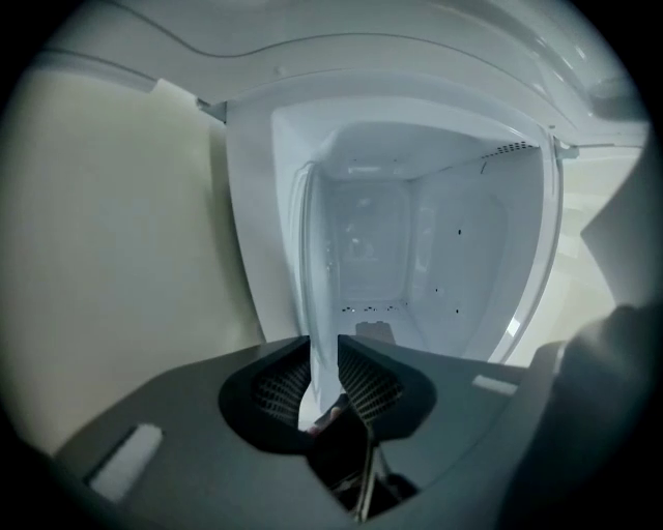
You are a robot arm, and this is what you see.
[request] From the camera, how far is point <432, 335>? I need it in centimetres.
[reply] 24.4cm
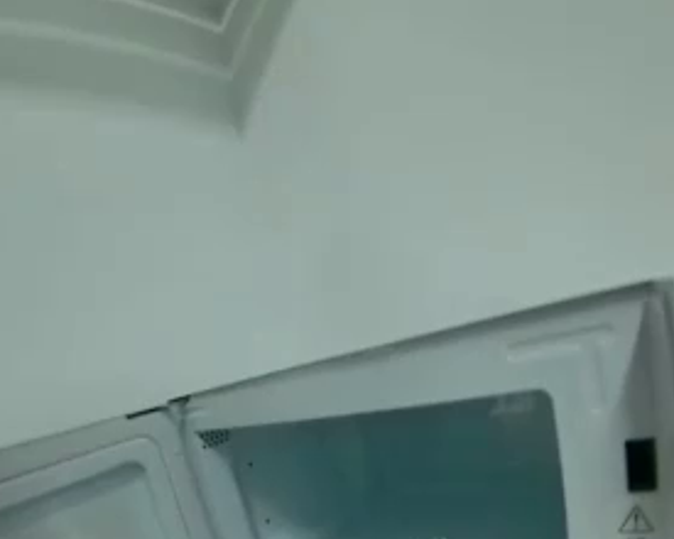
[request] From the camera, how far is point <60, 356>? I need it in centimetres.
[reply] 43.3cm
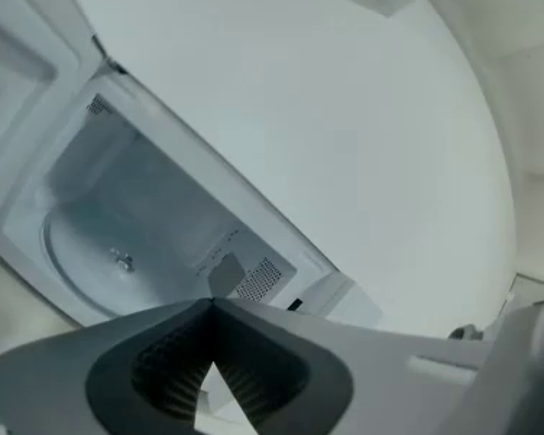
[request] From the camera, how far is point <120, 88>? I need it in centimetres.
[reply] 14.2cm
